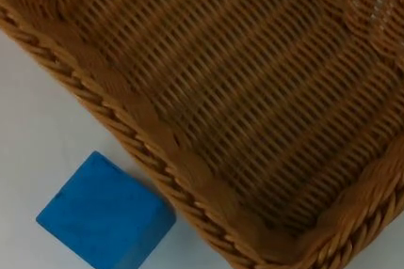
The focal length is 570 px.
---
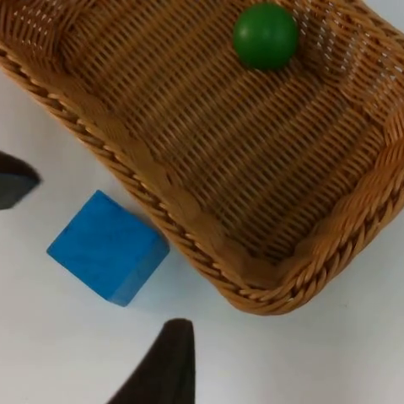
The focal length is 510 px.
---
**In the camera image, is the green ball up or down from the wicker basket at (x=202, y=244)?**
Up

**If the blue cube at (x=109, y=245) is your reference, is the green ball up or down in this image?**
Up

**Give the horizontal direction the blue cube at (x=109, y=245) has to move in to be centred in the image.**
Right

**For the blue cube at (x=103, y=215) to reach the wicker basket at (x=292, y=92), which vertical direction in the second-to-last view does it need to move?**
Up

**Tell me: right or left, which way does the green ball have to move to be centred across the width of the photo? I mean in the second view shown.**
Left

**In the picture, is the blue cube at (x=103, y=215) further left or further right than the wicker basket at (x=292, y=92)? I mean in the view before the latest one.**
Left

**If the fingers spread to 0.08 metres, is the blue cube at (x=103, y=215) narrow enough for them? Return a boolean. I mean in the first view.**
True

